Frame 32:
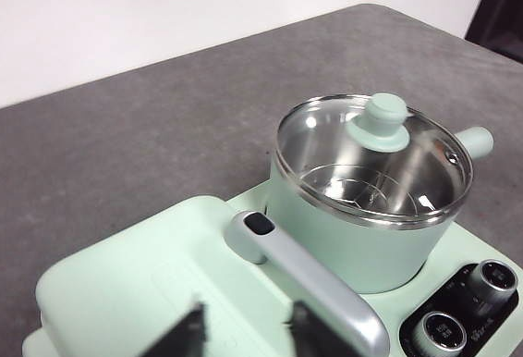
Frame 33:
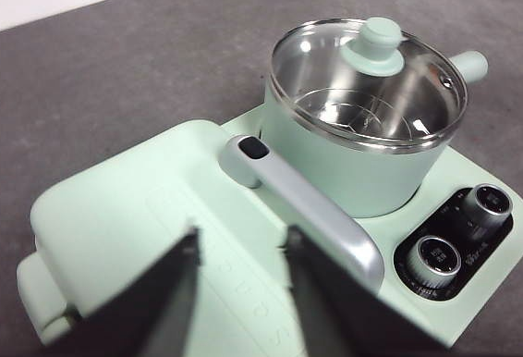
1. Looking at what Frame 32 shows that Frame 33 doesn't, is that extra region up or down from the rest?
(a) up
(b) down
(a)
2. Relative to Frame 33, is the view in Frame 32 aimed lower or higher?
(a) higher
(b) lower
(a)
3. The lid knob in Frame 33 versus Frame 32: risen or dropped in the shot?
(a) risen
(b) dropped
(a)
